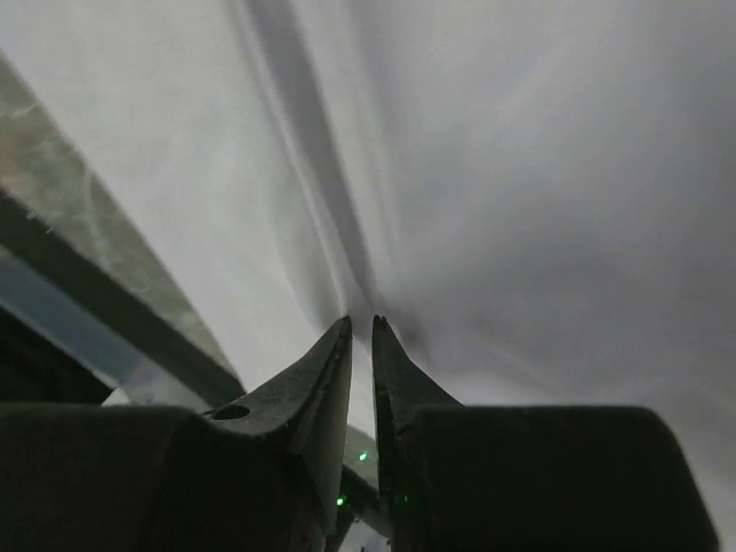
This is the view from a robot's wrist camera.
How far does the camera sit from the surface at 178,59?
about 11.5 centimetres
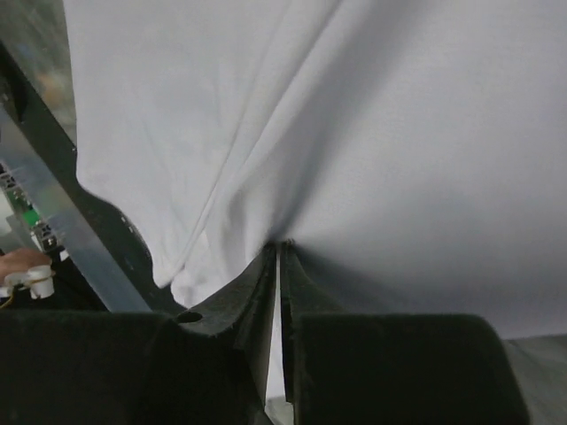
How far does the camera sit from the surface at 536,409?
about 10.5 centimetres
